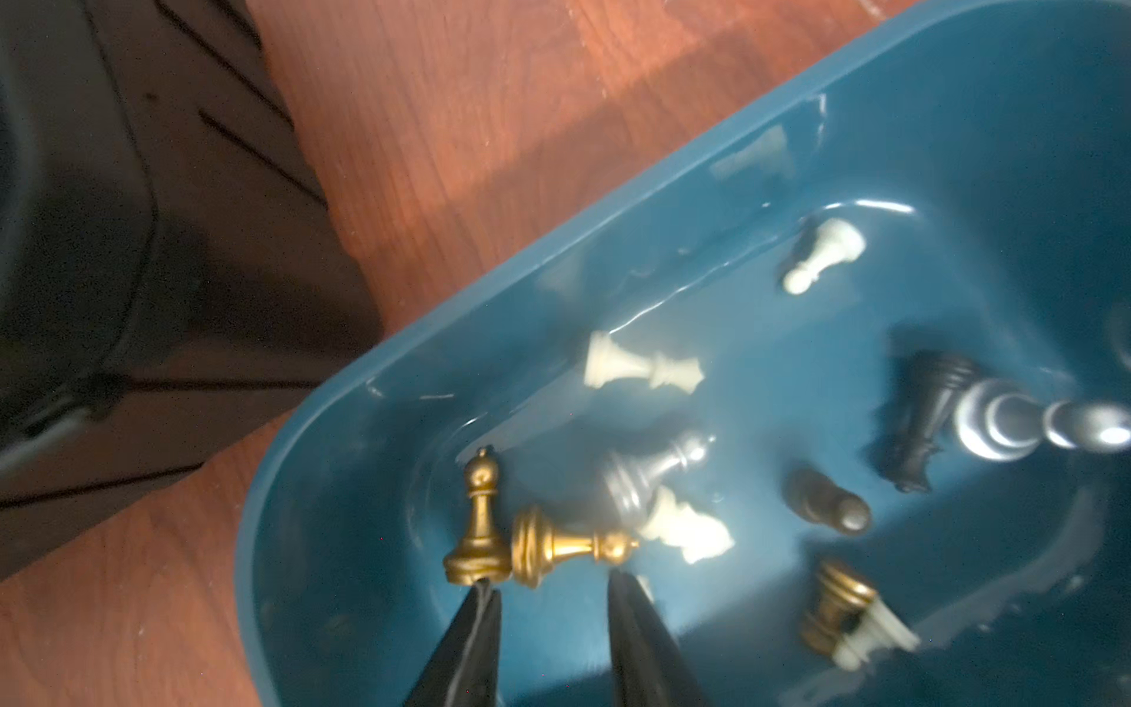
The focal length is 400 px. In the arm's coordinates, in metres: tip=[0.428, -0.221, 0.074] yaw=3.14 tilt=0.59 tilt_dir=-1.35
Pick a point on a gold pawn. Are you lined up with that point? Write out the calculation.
Gold pawn: pixel (569, 546)
Where the gripper would land: (581, 516)
Gap right in the picture ≈ -0.003 m
Gap up in the picture ≈ -0.007 m
Picture right, in the arm's axes = (cos(yaw), sin(yaw)) = (cos(3.14), sin(3.14)) = (-1.000, 0.002)
Picture up, in the arm's axes = (-sin(yaw), cos(yaw)) = (-0.002, -1.000)
Move = gap right × picture right + gap up × picture up = -0.003 × (-1.000, 0.002) + (-0.007) × (-0.002, -1.000) = (0.003, 0.007) m
Target = tip + move = (0.428, -0.221) + (0.003, 0.007) = (0.431, -0.214) m
Distance to move = √(0.003² + 0.007²) = 0.008 m
Lined up (within 0.02 m)? 0.008 < 0.02, so yes
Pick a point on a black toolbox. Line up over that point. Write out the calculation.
Black toolbox: pixel (92, 245)
Where the gripper would land: (581, 516)
Gap right in the picture ≈ -0.066 m
Gap up in the picture ≈ 0.063 m
Picture right, in the arm's axes = (cos(yaw), sin(yaw)) = (cos(3.14), sin(3.14)) = (-1.000, 0.002)
Picture up, in the arm's axes = (-sin(yaw), cos(yaw)) = (-0.002, -1.000)
Move = gap right × picture right + gap up × picture up = -0.066 × (-1.000, 0.002) + 0.063 × (-0.002, -1.000) = (0.066, -0.063) m
Target = tip + move = (0.428, -0.221) + (0.066, -0.063) = (0.494, -0.284) m
Distance to move = √(0.066² + (-0.063)²) = 0.091 m
Lined up before moving (within 0.02 m)? 0.091 ≥ 0.02, so no
